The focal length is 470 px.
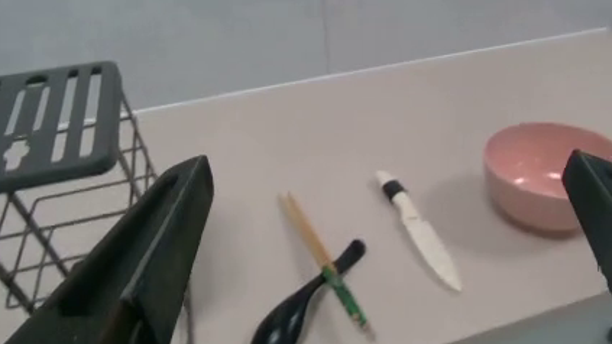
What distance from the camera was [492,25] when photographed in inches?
35.03

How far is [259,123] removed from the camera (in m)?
0.748

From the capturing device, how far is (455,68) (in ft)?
2.735

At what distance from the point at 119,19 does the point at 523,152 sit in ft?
1.970

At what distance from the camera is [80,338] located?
0.249ft

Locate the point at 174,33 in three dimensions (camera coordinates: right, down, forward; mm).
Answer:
(-203, -215, 766)

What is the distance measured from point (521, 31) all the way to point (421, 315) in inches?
28.88

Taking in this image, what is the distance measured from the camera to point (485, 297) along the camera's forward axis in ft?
1.342

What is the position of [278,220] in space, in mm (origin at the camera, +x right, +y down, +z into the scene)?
(-30, 54, 535)

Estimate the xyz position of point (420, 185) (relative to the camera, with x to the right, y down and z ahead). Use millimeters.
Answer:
(140, 17, 570)

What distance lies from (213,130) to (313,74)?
0.738 feet

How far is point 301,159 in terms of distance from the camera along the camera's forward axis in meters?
0.646

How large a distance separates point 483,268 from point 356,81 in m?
0.464

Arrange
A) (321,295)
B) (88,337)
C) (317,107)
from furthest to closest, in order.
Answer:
1. (317,107)
2. (321,295)
3. (88,337)

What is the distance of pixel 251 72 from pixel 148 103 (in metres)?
0.177

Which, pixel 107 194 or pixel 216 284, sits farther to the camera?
pixel 107 194

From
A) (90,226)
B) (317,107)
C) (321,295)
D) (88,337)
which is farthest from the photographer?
(317,107)

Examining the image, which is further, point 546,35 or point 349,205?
point 546,35

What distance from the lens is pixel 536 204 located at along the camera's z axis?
0.429 m

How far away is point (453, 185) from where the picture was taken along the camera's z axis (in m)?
0.564

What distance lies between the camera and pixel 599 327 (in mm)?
461

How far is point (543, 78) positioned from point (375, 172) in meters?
0.404
